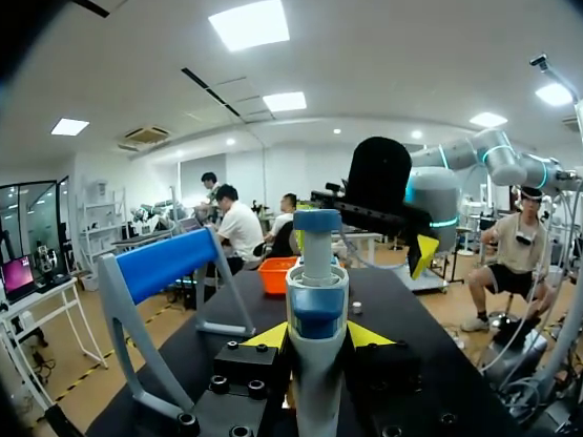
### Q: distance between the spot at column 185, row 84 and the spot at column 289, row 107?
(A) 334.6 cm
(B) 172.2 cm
B

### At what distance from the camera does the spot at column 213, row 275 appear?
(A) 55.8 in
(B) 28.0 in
A

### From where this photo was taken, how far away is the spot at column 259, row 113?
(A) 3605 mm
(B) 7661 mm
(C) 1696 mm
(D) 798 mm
A

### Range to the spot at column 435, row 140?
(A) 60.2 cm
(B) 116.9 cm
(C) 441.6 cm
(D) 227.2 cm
C

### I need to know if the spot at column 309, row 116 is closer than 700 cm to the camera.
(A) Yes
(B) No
A

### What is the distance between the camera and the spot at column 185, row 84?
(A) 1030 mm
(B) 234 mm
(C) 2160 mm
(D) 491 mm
C

